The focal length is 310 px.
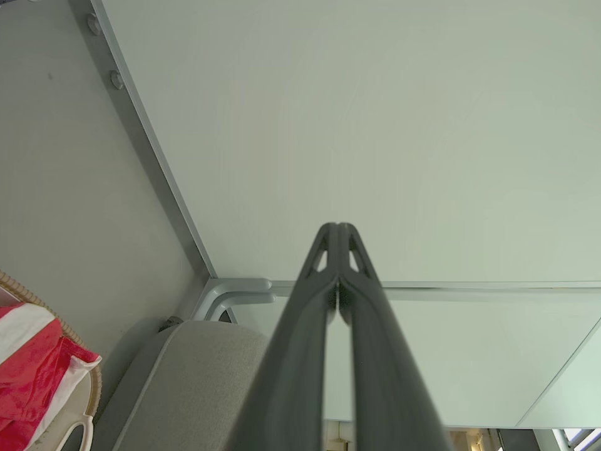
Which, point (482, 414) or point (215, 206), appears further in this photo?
point (482, 414)

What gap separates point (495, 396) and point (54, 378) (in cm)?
142.5

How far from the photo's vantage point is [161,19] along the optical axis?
0.514 meters

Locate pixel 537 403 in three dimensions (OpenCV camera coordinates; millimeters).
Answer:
(977, 739, 1160)

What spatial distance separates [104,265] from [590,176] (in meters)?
1.004

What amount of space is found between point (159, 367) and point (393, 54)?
713 millimetres

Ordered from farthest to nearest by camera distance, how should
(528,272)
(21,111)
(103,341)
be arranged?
(528,272) > (103,341) > (21,111)

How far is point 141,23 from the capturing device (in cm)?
52.4

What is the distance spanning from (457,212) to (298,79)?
17.74 inches

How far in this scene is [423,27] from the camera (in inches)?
17.99

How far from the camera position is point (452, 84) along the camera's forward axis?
0.502 m

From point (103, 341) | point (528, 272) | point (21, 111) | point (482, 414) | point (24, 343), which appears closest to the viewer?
point (24, 343)

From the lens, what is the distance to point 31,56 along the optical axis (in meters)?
0.486

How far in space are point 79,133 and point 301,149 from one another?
41.0 cm

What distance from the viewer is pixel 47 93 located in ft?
1.694

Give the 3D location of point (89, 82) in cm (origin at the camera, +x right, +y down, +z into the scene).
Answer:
(-40.1, -27.1, 59.3)

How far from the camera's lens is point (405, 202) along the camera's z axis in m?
0.676

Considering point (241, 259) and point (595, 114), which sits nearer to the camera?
point (595, 114)

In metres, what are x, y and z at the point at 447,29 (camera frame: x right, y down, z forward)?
(0.233, -0.313, 0.452)

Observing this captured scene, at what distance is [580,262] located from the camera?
0.702 m

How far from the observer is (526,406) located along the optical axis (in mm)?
1185

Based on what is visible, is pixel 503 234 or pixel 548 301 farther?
pixel 548 301

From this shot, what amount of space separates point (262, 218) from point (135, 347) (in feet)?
1.341
